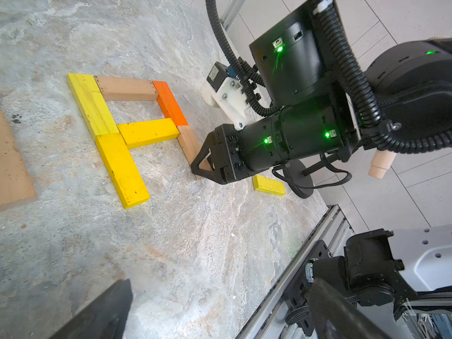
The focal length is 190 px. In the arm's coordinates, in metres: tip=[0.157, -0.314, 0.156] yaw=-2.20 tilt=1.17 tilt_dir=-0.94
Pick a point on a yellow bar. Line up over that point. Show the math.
Yellow bar: pixel (143, 133)
Where the gripper would land: (134, 301)
Gap right in the image: about -0.040 m (as if seen from straight overhead; perspective puts the point's pixel right of the landing spot)
Gap up in the image: about 0.189 m
Image right, in the arm's axes = (cos(yaw), sin(yaw)) = (cos(-2.20), sin(-2.20)) = (-0.589, -0.808)
Image up, in the arm's axes = (-sin(yaw), cos(yaw)) = (0.808, -0.589)
Move = gap right * image right + gap up * image up = -0.040 * (-0.589, -0.808) + 0.189 * (0.808, -0.589) = (0.176, -0.079) m
Goal = tip + move = (0.157, -0.314) + (0.176, -0.079) = (0.333, -0.393) m
Distance to move = sqrt(0.176^2 + (-0.079)^2) = 0.193 m
Lined up to begin with (within 0.02 m)? 0.193 >= 0.02, so no
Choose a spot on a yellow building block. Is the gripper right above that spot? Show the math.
Yellow building block: pixel (265, 185)
Where the gripper would land: (134, 301)
Gap right in the image: about 0.214 m
Gap up in the image: about 0.200 m
Image right, in the arm's axes = (cos(yaw), sin(yaw)) = (cos(-2.20), sin(-2.20)) = (-0.589, -0.808)
Image up, in the arm's axes = (-sin(yaw), cos(yaw)) = (0.808, -0.589)
Move = gap right * image right + gap up * image up = 0.214 * (-0.589, -0.808) + 0.200 * (0.808, -0.589) = (0.036, -0.291) m
Goal = tip + move = (0.157, -0.314) + (0.036, -0.291) = (0.193, -0.605) m
Distance to move = sqrt(0.036^2 + (-0.291)^2) = 0.293 m
Lined up (within 0.02 m)? 0.293 >= 0.02, so no
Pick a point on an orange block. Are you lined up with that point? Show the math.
Orange block: pixel (169, 107)
Where the gripper would land: (134, 301)
Gap right in the image: about -0.012 m (as if seen from straight overhead; perspective puts the point's pixel right of the landing spot)
Gap up in the image: about 0.263 m
Image right, in the arm's axes = (cos(yaw), sin(yaw)) = (cos(-2.20), sin(-2.20)) = (-0.589, -0.808)
Image up, in the arm's axes = (-sin(yaw), cos(yaw)) = (0.808, -0.589)
Move = gap right * image right + gap up * image up = -0.012 * (-0.589, -0.808) + 0.263 * (0.808, -0.589) = (0.220, -0.145) m
Goal = tip + move = (0.157, -0.314) + (0.220, -0.145) = (0.377, -0.459) m
Distance to move = sqrt(0.220^2 + (-0.145)^2) = 0.263 m
Lined up (within 0.02 m)? 0.263 >= 0.02, so no
